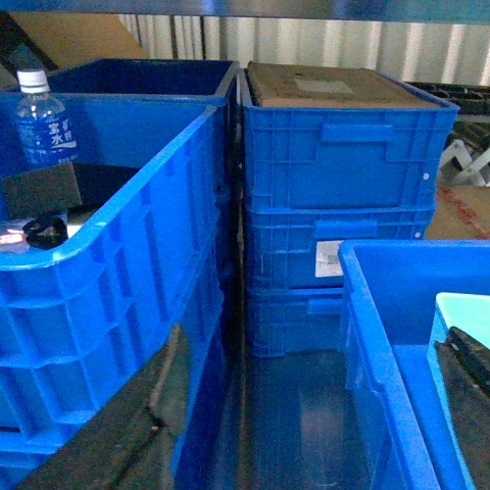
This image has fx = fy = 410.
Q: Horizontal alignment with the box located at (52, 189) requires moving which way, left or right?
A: left
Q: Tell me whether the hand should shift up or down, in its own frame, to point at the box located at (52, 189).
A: down
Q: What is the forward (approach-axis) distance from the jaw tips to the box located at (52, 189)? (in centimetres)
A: 33.0
